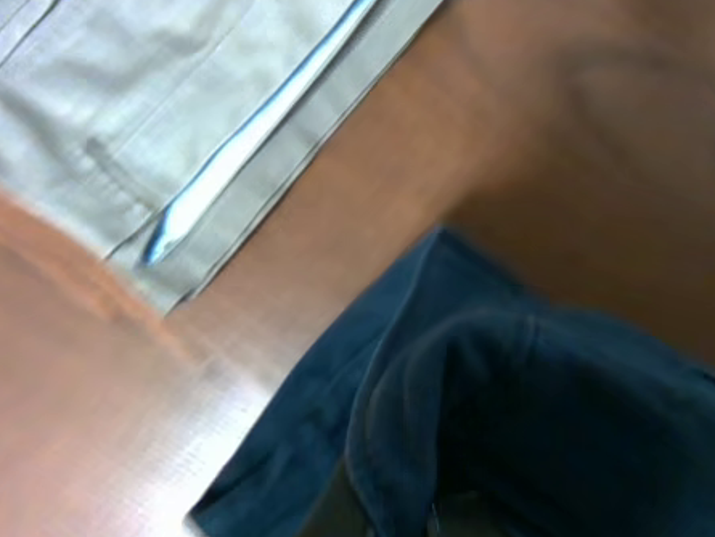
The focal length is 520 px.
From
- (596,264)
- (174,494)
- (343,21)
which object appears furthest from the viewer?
(174,494)

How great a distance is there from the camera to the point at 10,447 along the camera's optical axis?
1.028ft

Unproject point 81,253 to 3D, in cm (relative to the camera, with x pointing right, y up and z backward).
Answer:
(-15.6, 0.9, -30.8)

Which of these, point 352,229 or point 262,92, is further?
point 352,229

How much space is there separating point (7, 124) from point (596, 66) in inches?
12.32

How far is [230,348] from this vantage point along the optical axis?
11.76 inches

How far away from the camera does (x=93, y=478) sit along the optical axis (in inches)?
12.12

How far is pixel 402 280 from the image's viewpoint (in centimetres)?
27.7

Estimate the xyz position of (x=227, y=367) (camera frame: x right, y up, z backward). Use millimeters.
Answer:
(-72, -55, -299)

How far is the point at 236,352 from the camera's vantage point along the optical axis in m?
0.30

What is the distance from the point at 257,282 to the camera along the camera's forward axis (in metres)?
0.30

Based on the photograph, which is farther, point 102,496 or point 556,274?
point 102,496

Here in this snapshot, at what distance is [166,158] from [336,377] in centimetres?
14.4

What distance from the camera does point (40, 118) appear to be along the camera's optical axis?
0.910 feet

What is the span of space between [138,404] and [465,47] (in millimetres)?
271

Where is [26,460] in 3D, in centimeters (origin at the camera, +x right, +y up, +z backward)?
(-18.8, -11.0, -31.2)

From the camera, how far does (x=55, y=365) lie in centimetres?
31.0

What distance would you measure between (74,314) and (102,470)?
9.0 centimetres

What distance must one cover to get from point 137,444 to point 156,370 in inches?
1.72

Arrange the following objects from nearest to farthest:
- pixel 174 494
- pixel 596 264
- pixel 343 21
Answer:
pixel 343 21 < pixel 596 264 < pixel 174 494

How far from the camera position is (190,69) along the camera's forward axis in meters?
0.27

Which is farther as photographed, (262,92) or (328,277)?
(328,277)

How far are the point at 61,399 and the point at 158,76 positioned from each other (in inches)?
7.43
